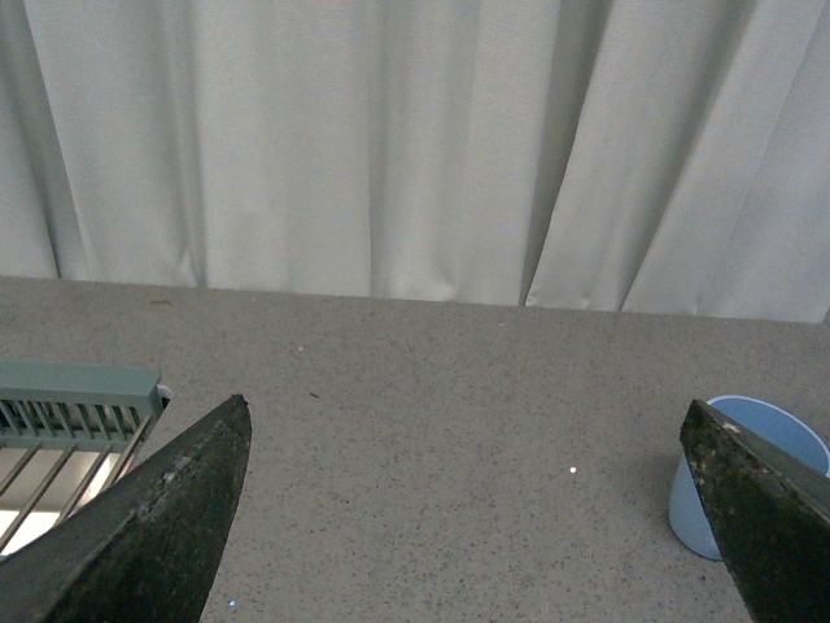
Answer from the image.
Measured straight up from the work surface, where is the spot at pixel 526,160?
19 cm.

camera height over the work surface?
35 cm.

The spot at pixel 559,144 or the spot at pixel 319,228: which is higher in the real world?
The spot at pixel 559,144.

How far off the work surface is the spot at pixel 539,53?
29 cm.

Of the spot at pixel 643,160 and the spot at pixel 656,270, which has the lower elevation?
The spot at pixel 656,270.

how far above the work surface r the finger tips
28 cm.

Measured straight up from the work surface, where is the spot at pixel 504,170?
18 cm.

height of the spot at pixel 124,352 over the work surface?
0 cm.

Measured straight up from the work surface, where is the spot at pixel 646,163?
19 cm.

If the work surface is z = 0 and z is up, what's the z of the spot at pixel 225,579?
0 cm.

